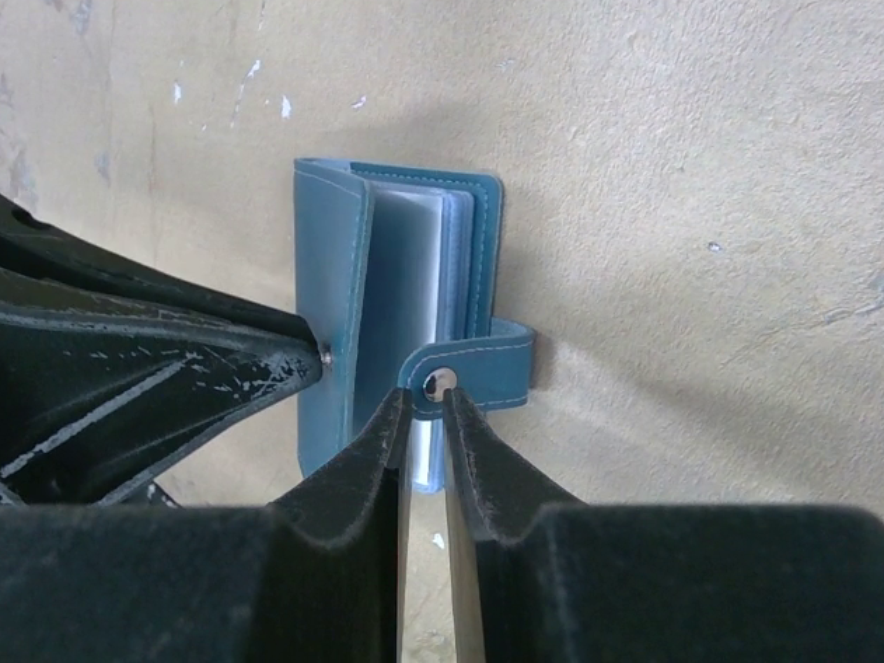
Relative to my fingers, the card holder seen at (485, 355) is on my right.
Relative to the camera, the card holder seen at (485, 355) sits at a depth of 0.16 m.
